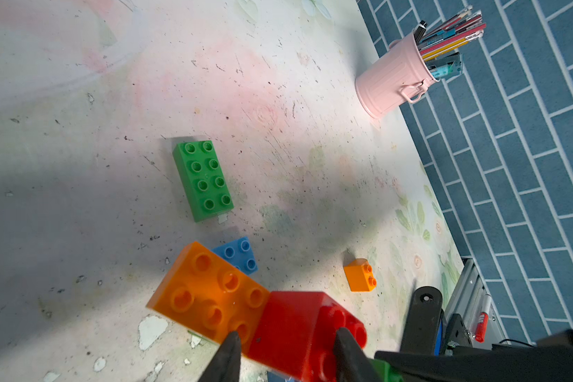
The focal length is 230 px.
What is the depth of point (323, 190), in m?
0.325
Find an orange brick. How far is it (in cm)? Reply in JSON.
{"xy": [205, 295], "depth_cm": 10.2}
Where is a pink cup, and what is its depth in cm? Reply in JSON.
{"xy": [398, 78], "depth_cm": 40.5}
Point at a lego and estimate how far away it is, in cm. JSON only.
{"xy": [200, 171], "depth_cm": 20.4}
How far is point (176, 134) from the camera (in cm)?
21.9
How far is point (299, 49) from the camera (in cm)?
37.5
